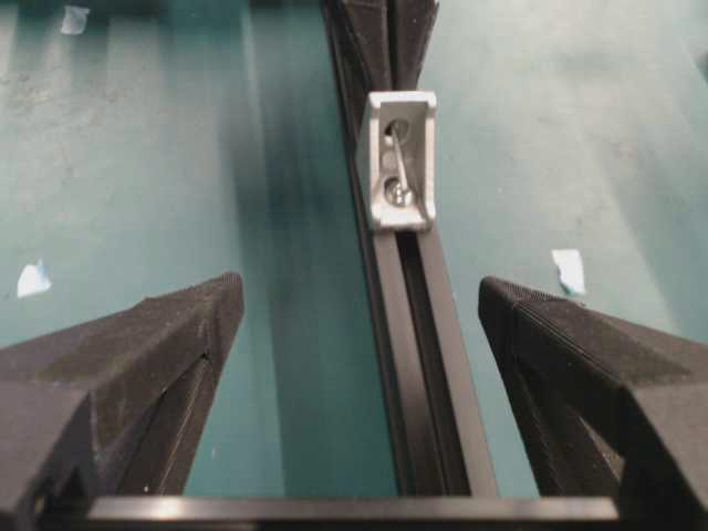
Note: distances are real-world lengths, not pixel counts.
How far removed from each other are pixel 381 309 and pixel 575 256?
0.097 m

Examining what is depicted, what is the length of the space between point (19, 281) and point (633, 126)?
243 mm

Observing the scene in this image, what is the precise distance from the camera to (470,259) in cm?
24.6

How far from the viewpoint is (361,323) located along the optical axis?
22.6 centimetres

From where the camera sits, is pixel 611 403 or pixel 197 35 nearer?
pixel 611 403

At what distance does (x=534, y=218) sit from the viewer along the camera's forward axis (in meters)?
0.260

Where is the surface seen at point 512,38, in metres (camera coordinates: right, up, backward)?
(0.077, 0.101, -0.318)

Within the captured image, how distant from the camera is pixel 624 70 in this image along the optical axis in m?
0.316

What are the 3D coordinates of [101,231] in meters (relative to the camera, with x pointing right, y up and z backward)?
(-0.080, 0.010, -0.232)

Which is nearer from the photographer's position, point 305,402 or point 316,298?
point 305,402

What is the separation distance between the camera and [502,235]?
10.00 inches

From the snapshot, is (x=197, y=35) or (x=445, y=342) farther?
(x=197, y=35)

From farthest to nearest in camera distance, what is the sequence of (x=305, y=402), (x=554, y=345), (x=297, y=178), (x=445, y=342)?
1. (x=297, y=178)
2. (x=305, y=402)
3. (x=445, y=342)
4. (x=554, y=345)

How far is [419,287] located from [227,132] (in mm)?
108

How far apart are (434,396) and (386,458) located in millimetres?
34

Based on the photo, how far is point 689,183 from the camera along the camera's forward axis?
280mm

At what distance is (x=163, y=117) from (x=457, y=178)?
0.113 metres

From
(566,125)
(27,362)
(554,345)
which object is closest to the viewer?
(27,362)

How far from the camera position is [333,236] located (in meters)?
0.244

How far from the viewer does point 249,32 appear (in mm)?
296

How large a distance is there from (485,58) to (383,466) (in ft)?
0.619

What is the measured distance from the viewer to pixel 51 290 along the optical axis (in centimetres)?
21.8

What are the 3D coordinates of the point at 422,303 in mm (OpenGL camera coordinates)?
(22, -12, -194)
